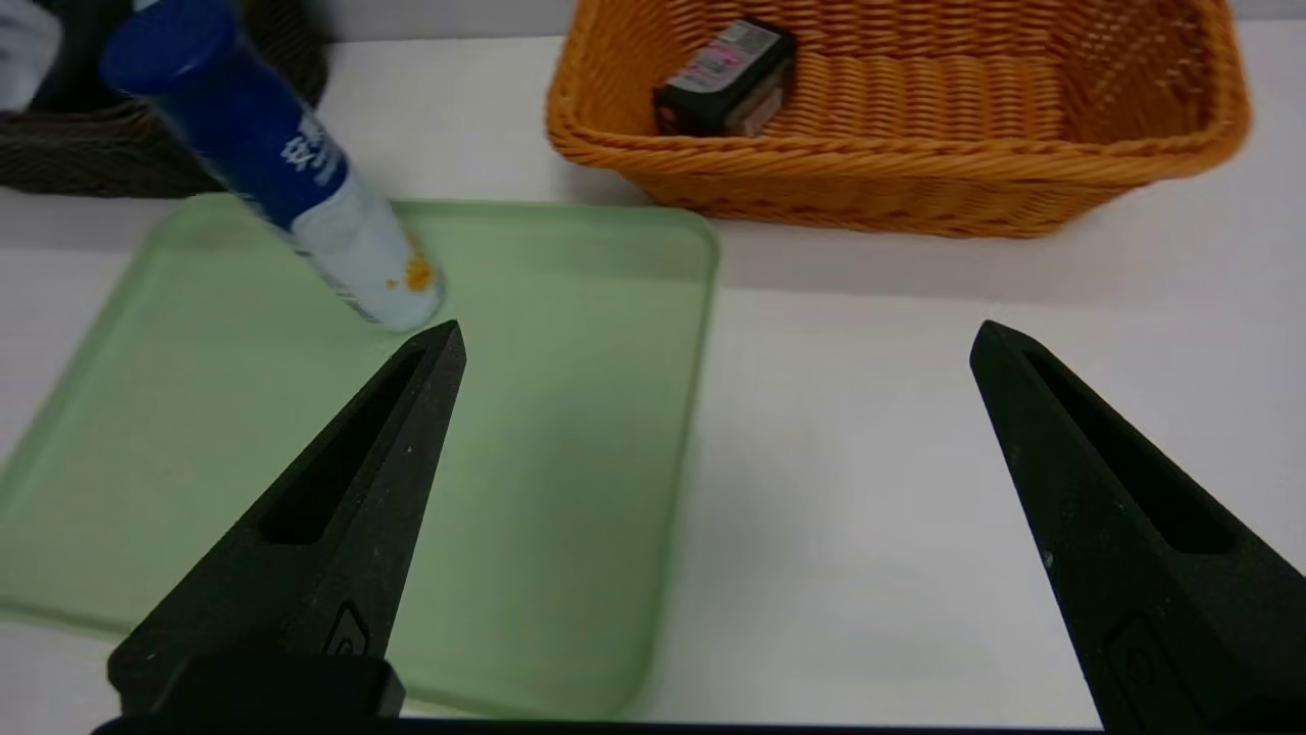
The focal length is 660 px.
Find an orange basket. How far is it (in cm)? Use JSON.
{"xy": [982, 115], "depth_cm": 37.8}
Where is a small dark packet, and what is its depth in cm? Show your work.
Pixel: (727, 93)
Opposite edges: (698, 52), (765, 125)
Size in pixels = √((765 - 698)² + (125 - 52)²) = 99 px
Real size ≈ 5.4 cm
Distance = focal length × real size / size in pixels = 660 × 5.4 / 99 = 36.0 cm
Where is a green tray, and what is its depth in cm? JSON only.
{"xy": [229, 355], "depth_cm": 39.3}
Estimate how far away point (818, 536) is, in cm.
29.6
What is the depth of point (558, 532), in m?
0.314
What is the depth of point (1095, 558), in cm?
8.1
